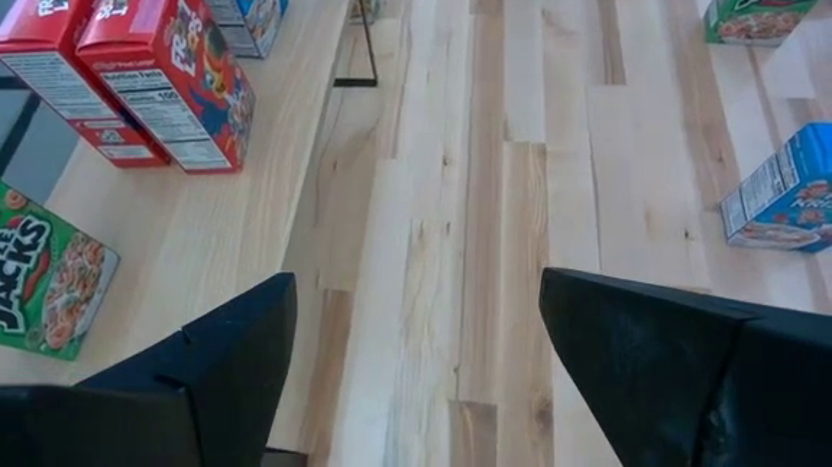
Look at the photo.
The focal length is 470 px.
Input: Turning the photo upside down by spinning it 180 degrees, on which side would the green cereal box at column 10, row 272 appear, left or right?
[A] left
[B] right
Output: [B] right
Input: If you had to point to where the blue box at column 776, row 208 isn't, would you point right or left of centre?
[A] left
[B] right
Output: [A] left
